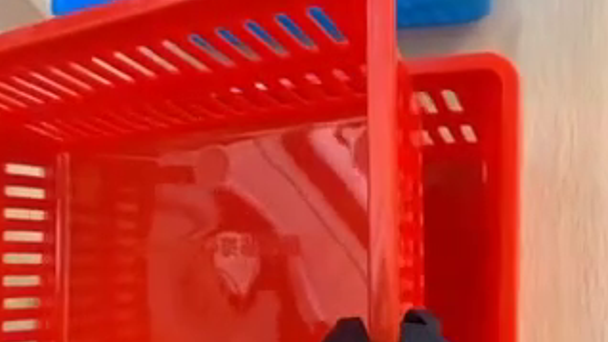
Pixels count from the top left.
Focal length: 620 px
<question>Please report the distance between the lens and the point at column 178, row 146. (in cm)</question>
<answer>Approx. 19.6 centimetres</answer>
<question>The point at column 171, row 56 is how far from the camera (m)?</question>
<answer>Approx. 0.148 metres</answer>
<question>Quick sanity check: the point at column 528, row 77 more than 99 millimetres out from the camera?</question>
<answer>Yes</answer>
